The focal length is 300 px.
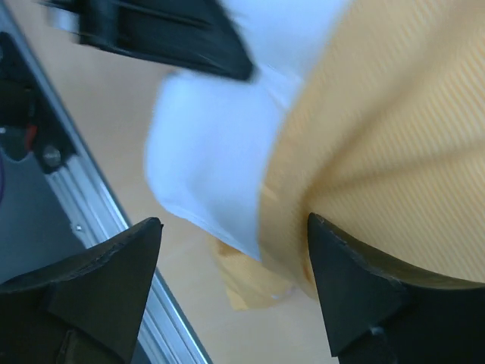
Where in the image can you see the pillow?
(212, 159)

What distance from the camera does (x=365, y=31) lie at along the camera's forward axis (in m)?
0.128

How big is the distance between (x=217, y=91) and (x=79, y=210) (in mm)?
316

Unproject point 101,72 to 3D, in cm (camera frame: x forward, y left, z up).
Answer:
(34.3, 16.4, 12.9)

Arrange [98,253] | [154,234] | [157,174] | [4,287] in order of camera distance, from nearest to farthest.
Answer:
[4,287], [98,253], [154,234], [157,174]

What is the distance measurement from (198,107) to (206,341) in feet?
0.962

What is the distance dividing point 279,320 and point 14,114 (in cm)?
41.1

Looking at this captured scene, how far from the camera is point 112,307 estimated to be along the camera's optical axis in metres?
0.095

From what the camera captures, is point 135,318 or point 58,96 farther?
point 58,96

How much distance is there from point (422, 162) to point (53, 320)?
14.1 cm

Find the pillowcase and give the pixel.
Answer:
(378, 144)

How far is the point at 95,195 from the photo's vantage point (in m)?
0.383

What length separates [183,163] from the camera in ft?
0.628

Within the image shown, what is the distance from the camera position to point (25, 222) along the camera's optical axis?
45.9 centimetres

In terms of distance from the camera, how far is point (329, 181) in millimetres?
149

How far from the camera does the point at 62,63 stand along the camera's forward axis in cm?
36.7

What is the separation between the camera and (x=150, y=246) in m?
0.133

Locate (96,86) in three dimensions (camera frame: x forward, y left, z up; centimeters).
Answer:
(35.1, 17.4, 11.5)

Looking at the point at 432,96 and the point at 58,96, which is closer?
the point at 432,96
